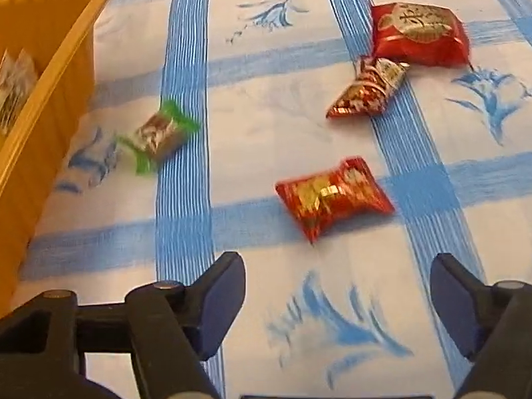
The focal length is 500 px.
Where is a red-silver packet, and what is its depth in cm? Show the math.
Location: (369, 87)
Edge pixels: (352, 81), (387, 105)
Size in pixels = sqrt((387 - 352)^2 + (105 - 81)^2) = 42 px
Physical size ≈ 2.3 cm
Distance from the camera = focal length * physical size / size in pixels = 500 * 2.3 / 42 = 27.4 cm
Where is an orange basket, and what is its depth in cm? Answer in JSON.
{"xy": [37, 118], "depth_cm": 19.7}
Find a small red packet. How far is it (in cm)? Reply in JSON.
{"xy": [333, 196], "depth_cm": 22.4}
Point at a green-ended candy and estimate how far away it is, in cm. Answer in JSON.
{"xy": [158, 135], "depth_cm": 25.4}
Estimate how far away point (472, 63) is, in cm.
30.0
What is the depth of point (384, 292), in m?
0.209
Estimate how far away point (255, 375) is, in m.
0.186
